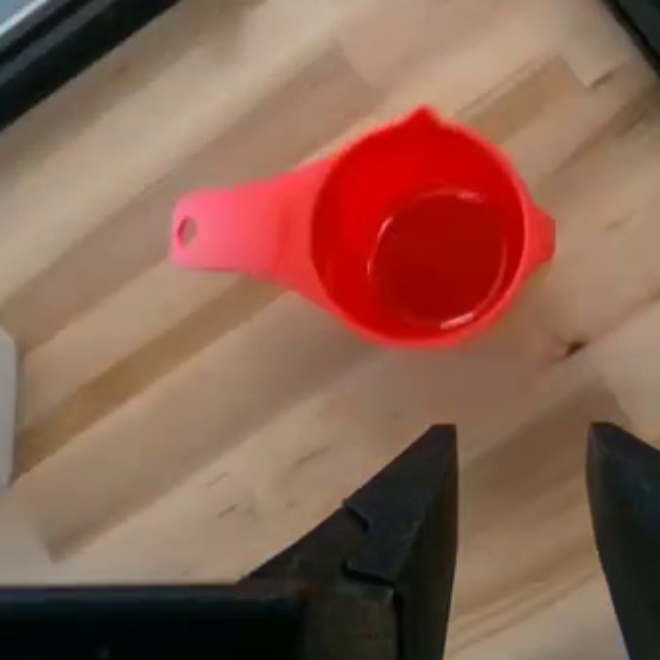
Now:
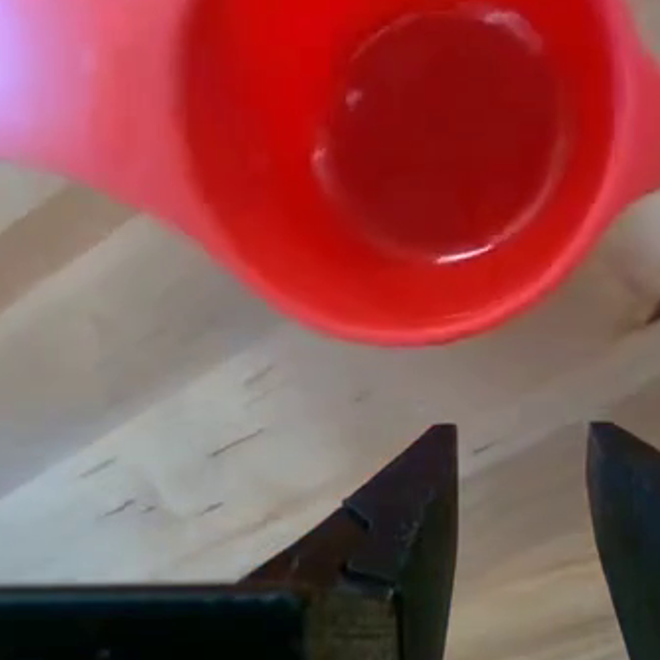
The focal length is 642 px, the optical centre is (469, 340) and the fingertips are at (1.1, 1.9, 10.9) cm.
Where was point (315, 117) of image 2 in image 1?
[370, 247]
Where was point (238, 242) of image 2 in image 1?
[339, 302]
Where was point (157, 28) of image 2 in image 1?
[306, 196]
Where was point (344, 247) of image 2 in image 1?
[387, 319]
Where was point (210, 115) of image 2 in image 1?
[326, 239]
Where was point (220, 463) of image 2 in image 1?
[297, 472]
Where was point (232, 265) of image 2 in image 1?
[337, 315]
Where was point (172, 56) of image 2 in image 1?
[314, 204]
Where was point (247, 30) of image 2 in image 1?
[346, 199]
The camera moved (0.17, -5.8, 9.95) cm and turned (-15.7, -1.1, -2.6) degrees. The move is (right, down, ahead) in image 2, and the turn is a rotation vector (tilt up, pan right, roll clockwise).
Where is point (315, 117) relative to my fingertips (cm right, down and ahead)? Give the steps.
Match in image 1: (370, 247)
Lens distortion: small
Without the rotation = (370, 247) rotated by (15.7, 1.1, 2.6) degrees = (384, 51)
Parallax in x = 384 - 315 = 69 px
Pixels from centre = 384 - 469 = -85 px
Depth = (focal length * move right - pixels from centre * move ahead) / parallax = (642 * 0.17 - (-85) * 9.95) / 69 = (109.14 - (-845.75)) / 69 = 954.89 / 69 = 13.8 cm
Right of the camera = (x - centre x) * depth / focal length = (315 - 469) * 13.8 / 642 = -3.3 cm
Down from the camera = (y - centre y) * depth / focal length = (117 - 340) * 13.8 / 642 = -4.8 cm
From the fingertips = (right, down, depth) - fingertips = (-3.3, -4.8, 13.8) - (1.1, 1.9, 10.9) = (-4.4, -6.7, 2.9) cm
Is that point where the fingertips would close? no
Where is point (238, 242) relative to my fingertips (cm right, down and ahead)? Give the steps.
Match in image 1: (339, 302)
Lens distortion: small
Without the rotation = (339, 302) rotated by (15.7, 1.1, 2.6) degrees = (351, 112)
Parallax in y = 112 - 242 = -130 px
Pixels from centre = 112 - 340 = -228 px
Depth = (focal length * move down - pixels from centre * move ahead) / parallax = (642 * (-5.8) - (-228) * 9.95) / (-130) = (-3723.6 - (-2268.6)) / (-130) = -1455 / (-130) = 11.2 cm
Right of the camera = (x - centre x) * depth / focal length = (238 - 469) * 11.2 / 642 = -4.0 cm
Down from the camera = (y - centre y) * depth / focal length = (242 - 340) * 11.2 / 642 = -1.7 cm
From the fingertips = (right, down, depth) - fingertips = (-4.0, -1.7, 11.2) - (1.1, 1.9, 10.9) = (-5.1, -3.6, 0.3) cm
Is that point where the fingertips would close? no
